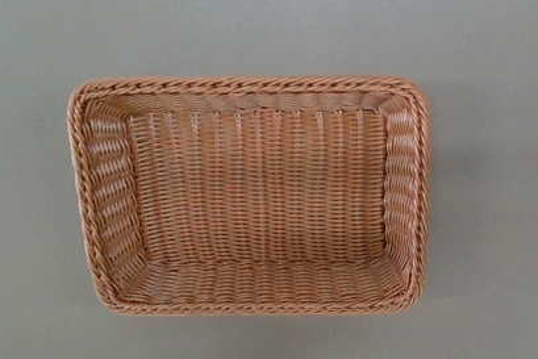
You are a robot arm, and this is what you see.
would the brown basket be more than 0.49 m across
Return a boolean. false
How far does the brown basket extend at its longest? Answer in a sentence. I make the brown basket about 0.343 m.
